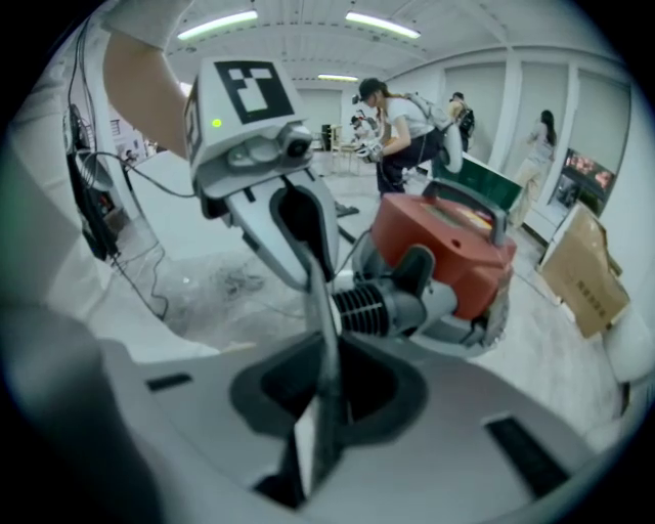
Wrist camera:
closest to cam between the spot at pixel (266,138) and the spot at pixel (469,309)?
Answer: The spot at pixel (266,138) is nearer.
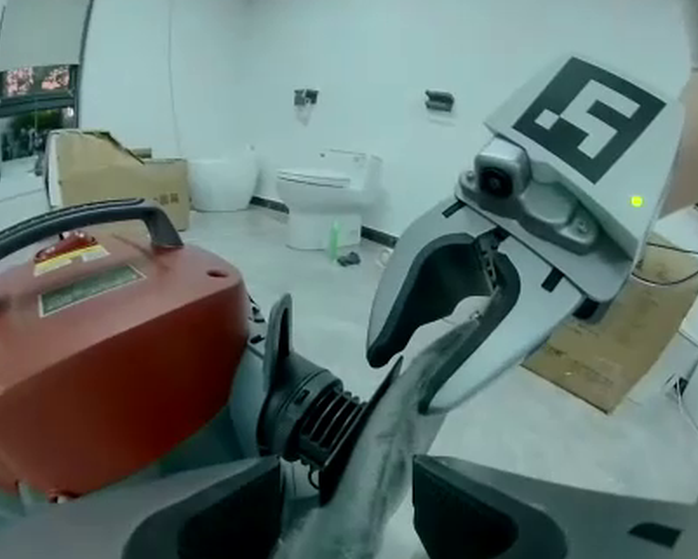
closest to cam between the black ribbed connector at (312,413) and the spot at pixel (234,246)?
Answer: The black ribbed connector at (312,413) is nearer.
